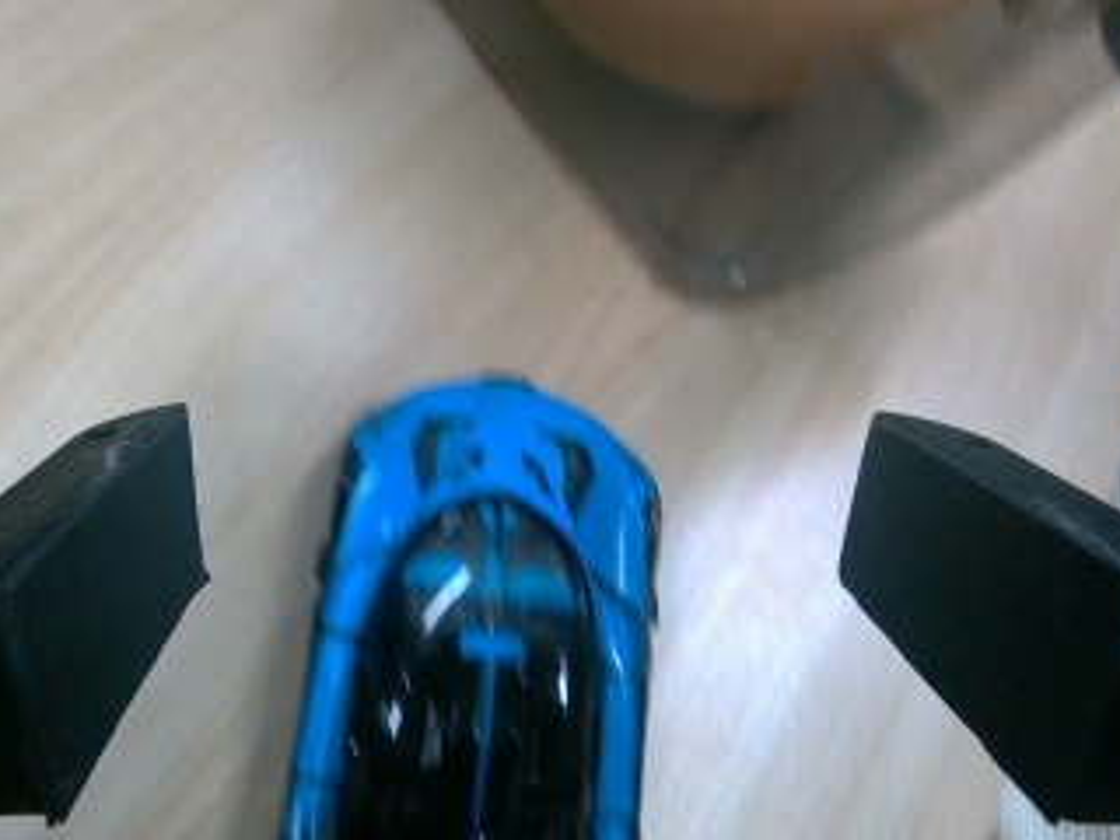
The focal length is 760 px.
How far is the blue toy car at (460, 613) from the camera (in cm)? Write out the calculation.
True size ≈ 6.1 cm
Opposite edges: (321, 602), (645, 629)
Apparent size = sqrt((645 - 321)^2 + (629 - 602)^2) = 325 px
Depth = focal length * true size / apparent size = 760 * 6.1 / 325 = 14.3 cm
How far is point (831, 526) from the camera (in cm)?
18.3
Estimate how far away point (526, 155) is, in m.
0.219
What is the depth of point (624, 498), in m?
0.154
